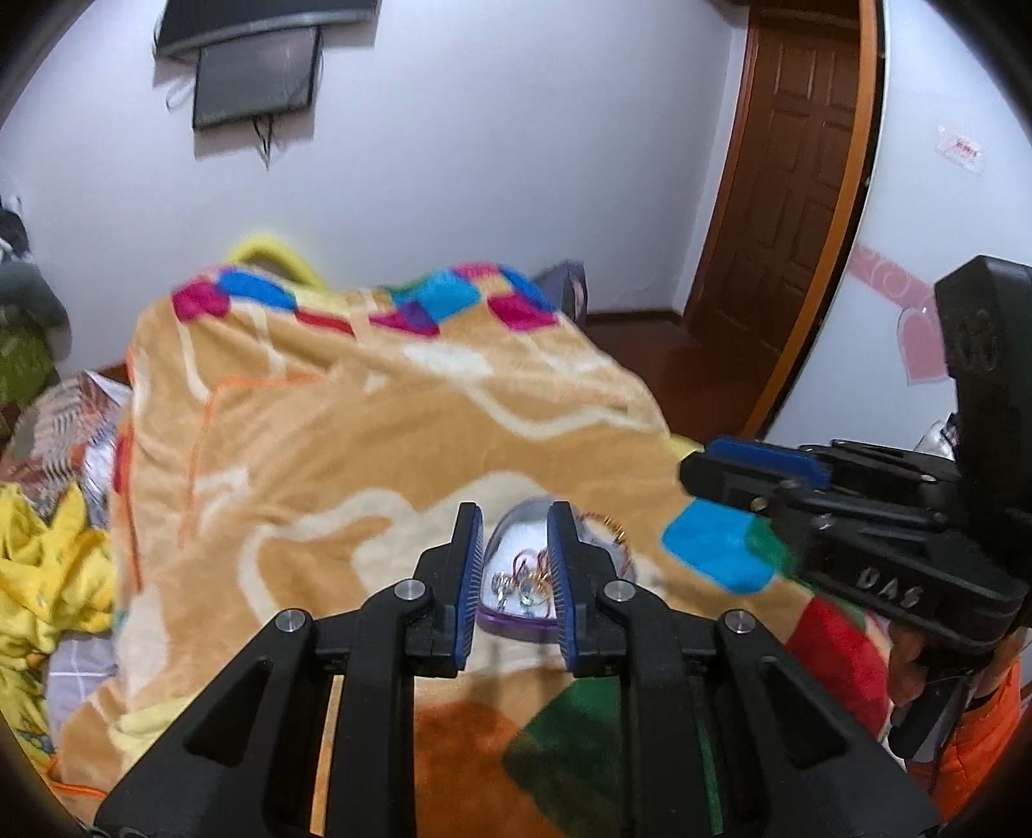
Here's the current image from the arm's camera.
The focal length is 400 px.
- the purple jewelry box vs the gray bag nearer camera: purple jewelry box
